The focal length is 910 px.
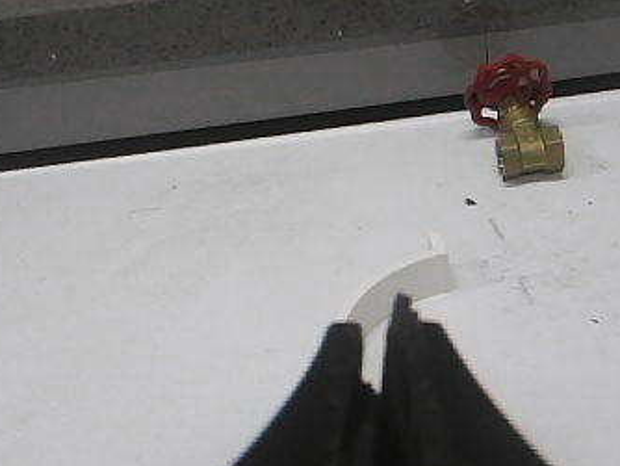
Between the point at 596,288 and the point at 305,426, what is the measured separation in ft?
1.070

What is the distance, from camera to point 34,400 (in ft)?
1.283

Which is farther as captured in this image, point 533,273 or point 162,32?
point 162,32

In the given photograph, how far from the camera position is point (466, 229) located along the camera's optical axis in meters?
0.451

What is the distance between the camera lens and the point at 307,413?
9.8 centimetres

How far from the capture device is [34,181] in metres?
0.562

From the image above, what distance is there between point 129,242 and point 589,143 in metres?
0.260

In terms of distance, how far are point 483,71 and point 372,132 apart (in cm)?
8.4

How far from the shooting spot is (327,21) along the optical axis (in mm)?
535

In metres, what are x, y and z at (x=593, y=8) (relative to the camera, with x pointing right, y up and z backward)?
(0.171, 0.136, -0.533)

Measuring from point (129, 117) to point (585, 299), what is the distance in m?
0.312

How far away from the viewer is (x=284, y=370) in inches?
15.02

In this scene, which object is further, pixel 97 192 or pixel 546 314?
pixel 97 192

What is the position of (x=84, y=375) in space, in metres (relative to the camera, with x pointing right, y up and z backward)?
(-0.094, -0.060, -0.399)

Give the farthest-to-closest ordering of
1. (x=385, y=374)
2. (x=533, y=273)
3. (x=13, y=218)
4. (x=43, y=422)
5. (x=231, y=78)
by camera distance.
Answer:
(x=231, y=78)
(x=13, y=218)
(x=533, y=273)
(x=43, y=422)
(x=385, y=374)

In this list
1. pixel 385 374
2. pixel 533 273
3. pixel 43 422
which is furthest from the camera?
pixel 533 273

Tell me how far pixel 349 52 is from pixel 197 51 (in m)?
0.091

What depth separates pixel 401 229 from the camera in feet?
1.510

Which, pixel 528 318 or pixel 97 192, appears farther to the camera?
pixel 97 192

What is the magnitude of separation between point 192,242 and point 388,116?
0.550 ft

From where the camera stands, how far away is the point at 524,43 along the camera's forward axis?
1.800ft

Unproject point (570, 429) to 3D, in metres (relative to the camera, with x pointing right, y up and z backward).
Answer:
(0.095, -0.071, -0.329)

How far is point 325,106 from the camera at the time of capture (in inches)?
22.59
